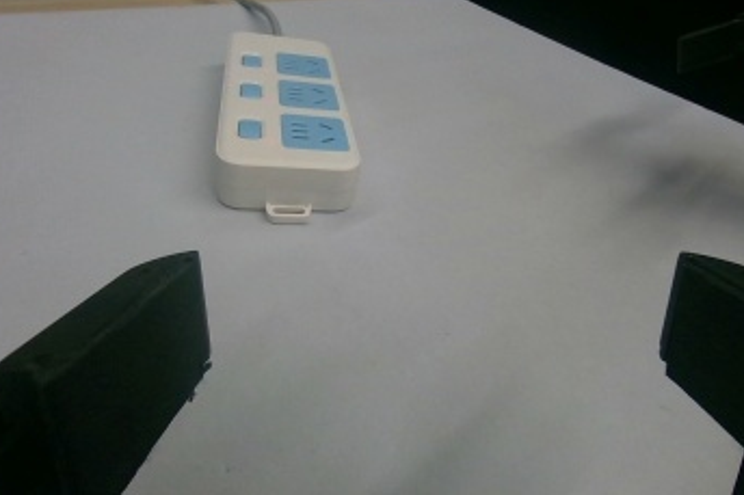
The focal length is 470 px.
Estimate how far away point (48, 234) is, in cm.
20.1
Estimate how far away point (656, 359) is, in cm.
22.1
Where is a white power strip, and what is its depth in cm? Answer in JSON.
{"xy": [288, 154], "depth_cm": 23.3}
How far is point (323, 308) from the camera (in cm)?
20.4
